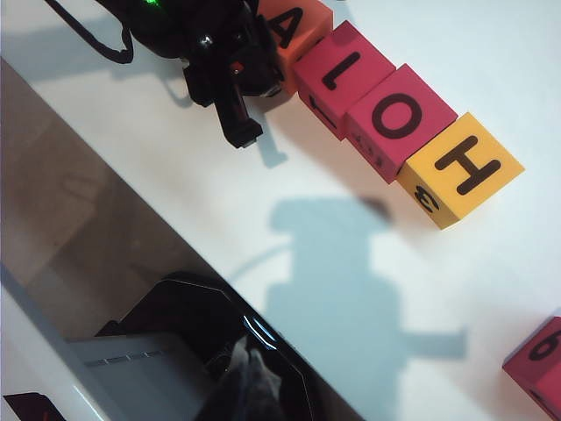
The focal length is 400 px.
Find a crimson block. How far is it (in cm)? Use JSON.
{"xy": [339, 70], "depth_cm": 26.7}
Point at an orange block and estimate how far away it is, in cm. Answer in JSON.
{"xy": [299, 22], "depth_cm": 27.7}
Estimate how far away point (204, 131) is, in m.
0.33
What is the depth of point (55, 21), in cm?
37.2
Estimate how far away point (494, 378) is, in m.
0.27
